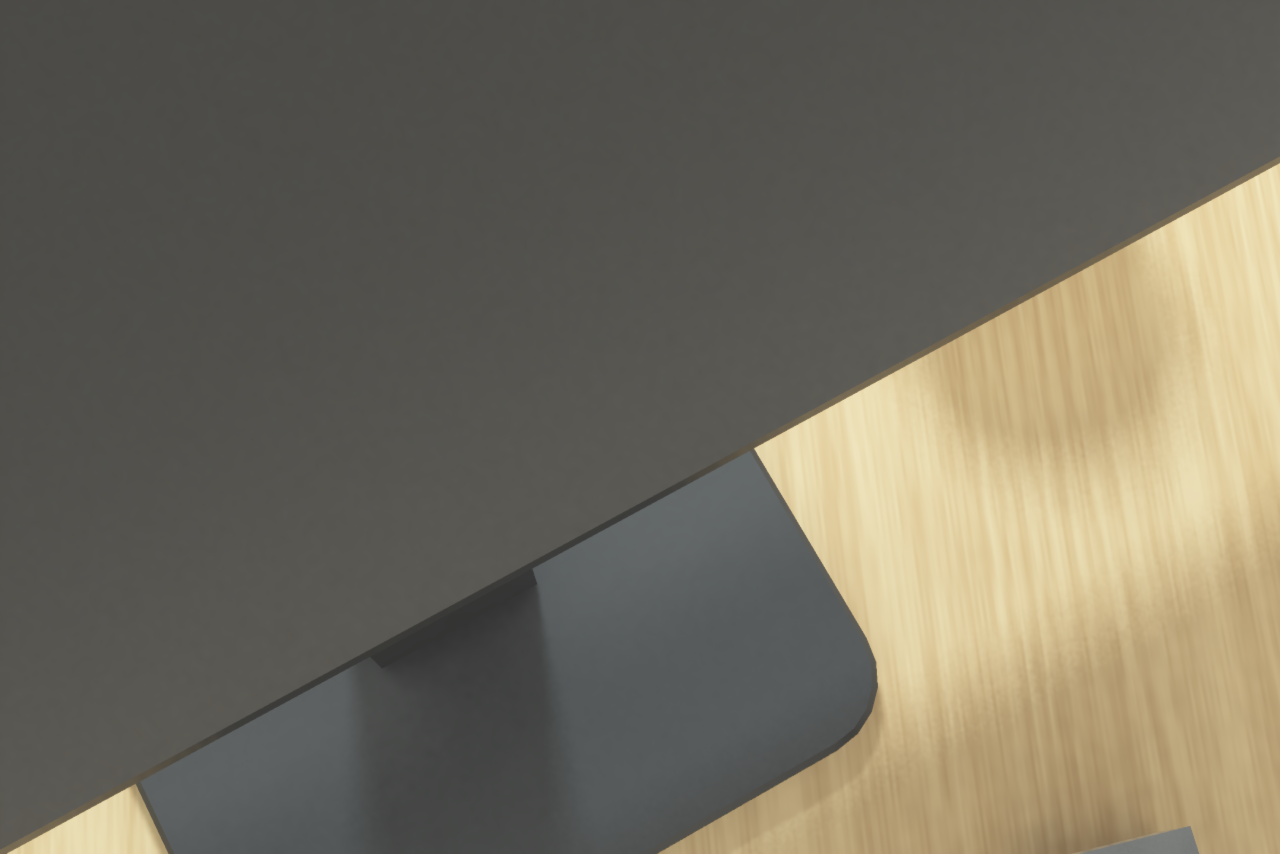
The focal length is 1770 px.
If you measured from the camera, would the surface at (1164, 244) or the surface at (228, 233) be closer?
surface at (228, 233)
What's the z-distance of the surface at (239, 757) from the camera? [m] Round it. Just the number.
0.55
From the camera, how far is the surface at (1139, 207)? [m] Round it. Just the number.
0.48
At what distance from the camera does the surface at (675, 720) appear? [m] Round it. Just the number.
0.55
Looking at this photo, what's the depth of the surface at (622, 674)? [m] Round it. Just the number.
0.55
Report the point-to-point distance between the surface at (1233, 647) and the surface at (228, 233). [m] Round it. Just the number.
0.43
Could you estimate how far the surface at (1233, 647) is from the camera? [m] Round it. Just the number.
0.56
